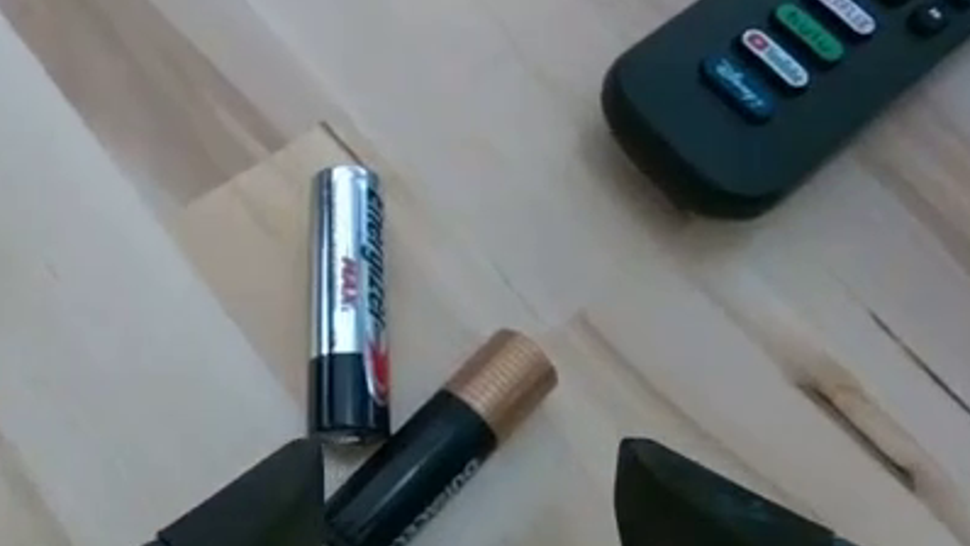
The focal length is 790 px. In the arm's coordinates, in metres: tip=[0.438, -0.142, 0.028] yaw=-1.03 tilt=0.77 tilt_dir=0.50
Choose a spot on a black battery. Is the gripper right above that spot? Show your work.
Black battery: at (439, 457)
Spot straight below the gripper: (453, 507)
Gap right in the picture ~ -0.003 m
Gap up in the picture ~ 0.007 m
Picture right, in the arm's axes = (cos(yaw), sin(yaw)) = (cos(-1.03), sin(-1.03)) = (0.515, -0.857)
Picture up, in the arm's axes = (-sin(yaw), cos(yaw)) = (0.857, 0.515)
Move = gap right * picture right + gap up * picture up = -0.003 * (0.515, -0.857) + 0.007 * (0.857, 0.515) = (0.004, 0.006) m
New position = tip + move = (0.438, -0.142) + (0.004, 0.006) = (0.442, -0.136) m
Length of the move = sqrt(0.004**2 + 0.006**2) = 0.007 m
Lined up (within 0.02 m)? 0.007 < 0.02, so yes
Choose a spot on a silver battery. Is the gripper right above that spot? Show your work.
Silver battery: at (349, 296)
Spot straight below the gripper: (453, 507)
Gap right in the picture ~ -0.017 m
Gap up in the picture ~ 0.035 m
Picture right, in the arm's axes = (cos(yaw), sin(yaw)) = (cos(-1.03), sin(-1.03)) = (0.515, -0.857)
Picture up, in the arm's axes = (-sin(yaw), cos(yaw)) = (0.857, 0.515)
Move = gap right * picture right + gap up * picture up = -0.017 * (0.515, -0.857) + 0.035 * (0.857, 0.515) = (0.021, 0.033) m
New position = tip + move = (0.438, -0.142) + (0.021, 0.033) = (0.459, -0.109) m
Length of the move = sqrt(0.021**2 + 0.033**2) = 0.039 m
Lined up (within 0.02 m)? 0.039 >= 0.02, so no
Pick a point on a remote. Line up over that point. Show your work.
Remote: at (832, 47)
Spot straight below the gripper: (453, 507)
Gap right in the picture ~ 0.073 m
Gap up in the picture ~ 0.085 m
Picture right, in the arm's axes = (cos(yaw), sin(yaw)) = (cos(-1.03), sin(-1.03)) = (0.515, -0.857)
Picture up, in the arm's axes = (-sin(yaw), cos(yaw)) = (0.857, 0.515)
Move = gap right * picture right + gap up * picture up = 0.073 * (0.515, -0.857) + 0.085 * (0.857, 0.515) = (0.110, -0.019) m
New position = tip + move = (0.438, -0.142) + (0.110, -0.019) = (0.548, -0.161) m
Length of the move = sqrt(0.110**2 + (-0.019)**2) = 0.112 m
Lined up before the move (within 0.02 m)? 0.112 >= 0.02, so no
